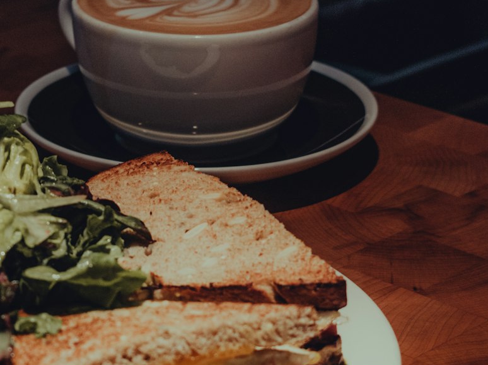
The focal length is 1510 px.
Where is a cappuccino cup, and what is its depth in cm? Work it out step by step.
Location: (193, 52)
Edge pixels: (72, 44), (311, 55)
Span in pixels = sqrt((311 - 72)**2 + (55 - 44)**2) = 239 px
Real span ~ 10.2 cm
Depth = focal length * real span / span in pixels = 1510 * 10.2 / 239 = 64.4 cm
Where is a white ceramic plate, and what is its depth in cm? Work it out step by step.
Location: (287, 152)
Edge pixels: (23, 127), (371, 127)
Span in pixels = 371 - 23 = 348 px
Real span ~ 15.4 cm
Depth = focal length * real span / span in pixels = 1510 * 15.4 / 348 = 66.8 cm
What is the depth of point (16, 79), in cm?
76.9
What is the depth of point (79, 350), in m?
0.473
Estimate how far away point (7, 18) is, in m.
0.870
